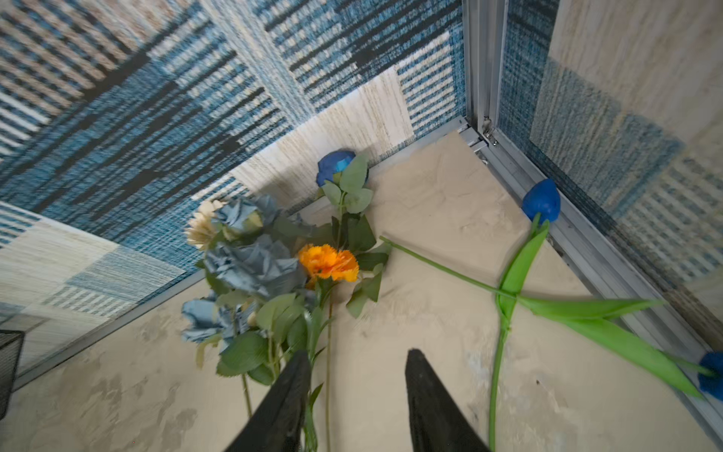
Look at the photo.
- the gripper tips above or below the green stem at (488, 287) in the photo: Below.
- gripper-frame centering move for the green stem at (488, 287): 13.3cm to the right and 8.4cm down.
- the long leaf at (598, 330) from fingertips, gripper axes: 20.4cm to the right, 8.4cm down and 9.5cm forward.
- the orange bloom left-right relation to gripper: Left.
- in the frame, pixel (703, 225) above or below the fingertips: Above.
